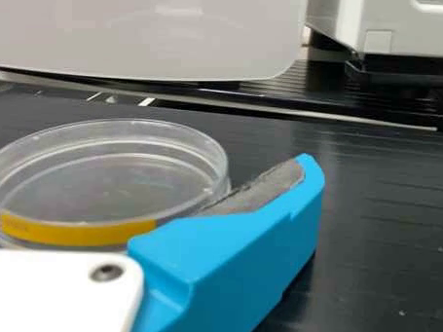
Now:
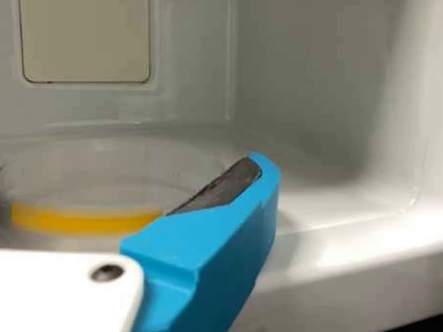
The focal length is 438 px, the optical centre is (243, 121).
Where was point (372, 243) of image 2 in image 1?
out of view
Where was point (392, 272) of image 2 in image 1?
out of view
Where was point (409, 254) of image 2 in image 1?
out of view
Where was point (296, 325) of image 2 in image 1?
out of view
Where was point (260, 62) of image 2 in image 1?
out of view
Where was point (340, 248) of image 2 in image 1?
out of view
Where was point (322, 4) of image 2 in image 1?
out of view
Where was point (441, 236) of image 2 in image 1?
out of view
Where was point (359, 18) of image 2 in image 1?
out of view
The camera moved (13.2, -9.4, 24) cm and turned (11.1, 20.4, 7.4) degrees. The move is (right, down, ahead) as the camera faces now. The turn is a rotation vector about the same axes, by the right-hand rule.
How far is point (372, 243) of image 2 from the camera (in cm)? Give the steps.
In image 1: out of view, so can't triangulate
Estimated depth ≈ 17.5 cm
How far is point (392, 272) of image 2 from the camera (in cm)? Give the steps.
In image 1: out of view, so can't triangulate
Estimated depth ≈ 16.9 cm
